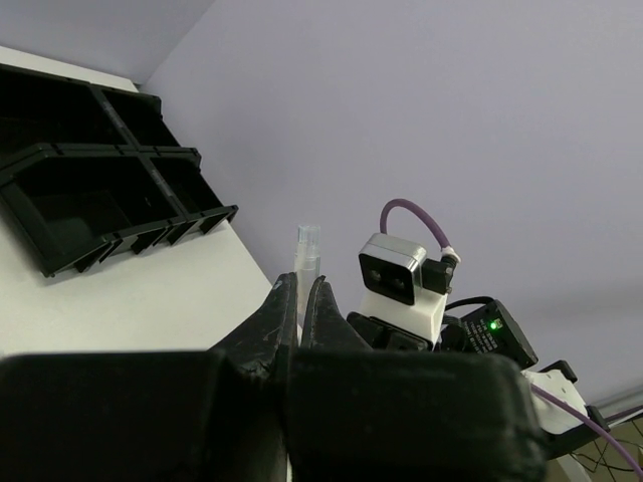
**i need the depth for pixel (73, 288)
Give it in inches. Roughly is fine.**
Estimated at 17 in.

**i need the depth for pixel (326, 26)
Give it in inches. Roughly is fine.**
Estimated at 27 in.

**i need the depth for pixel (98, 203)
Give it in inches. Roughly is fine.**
Estimated at 21 in.

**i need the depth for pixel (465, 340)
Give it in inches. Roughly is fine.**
Estimated at 12 in.

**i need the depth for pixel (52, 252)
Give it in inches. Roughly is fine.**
Estimated at 16 in.

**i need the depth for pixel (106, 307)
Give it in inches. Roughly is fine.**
Estimated at 18 in.

